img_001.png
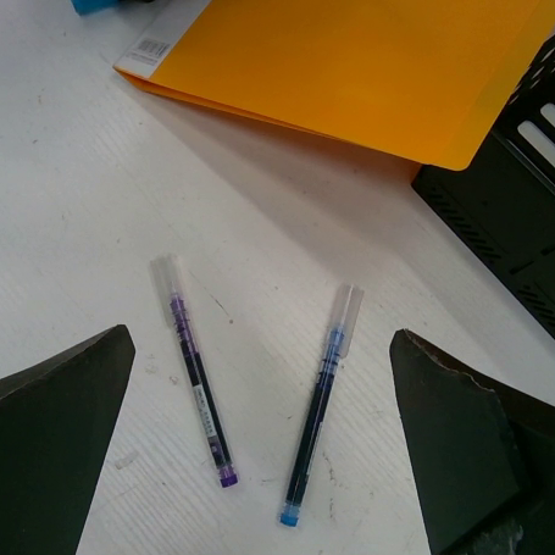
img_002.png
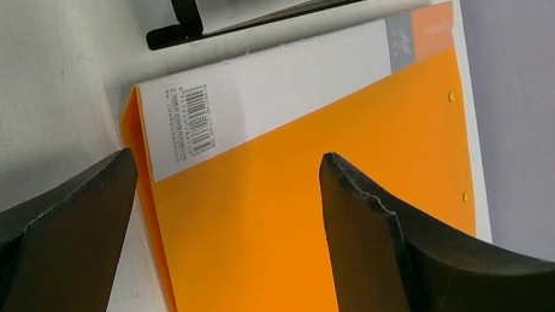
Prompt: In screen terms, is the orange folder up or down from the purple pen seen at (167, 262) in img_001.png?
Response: up

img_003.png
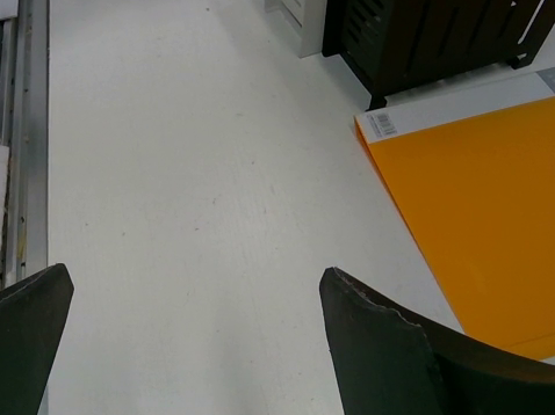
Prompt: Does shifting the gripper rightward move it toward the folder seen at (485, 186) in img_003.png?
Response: yes

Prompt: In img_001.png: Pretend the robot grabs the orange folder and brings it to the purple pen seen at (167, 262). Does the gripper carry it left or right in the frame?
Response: left

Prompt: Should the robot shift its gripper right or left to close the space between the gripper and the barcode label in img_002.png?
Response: left

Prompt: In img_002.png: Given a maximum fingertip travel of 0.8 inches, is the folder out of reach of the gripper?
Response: yes

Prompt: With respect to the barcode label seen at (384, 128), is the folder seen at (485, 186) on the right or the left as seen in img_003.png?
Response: right

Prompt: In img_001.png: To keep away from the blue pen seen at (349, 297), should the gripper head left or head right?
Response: left

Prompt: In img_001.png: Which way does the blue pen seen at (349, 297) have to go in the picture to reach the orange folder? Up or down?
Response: up

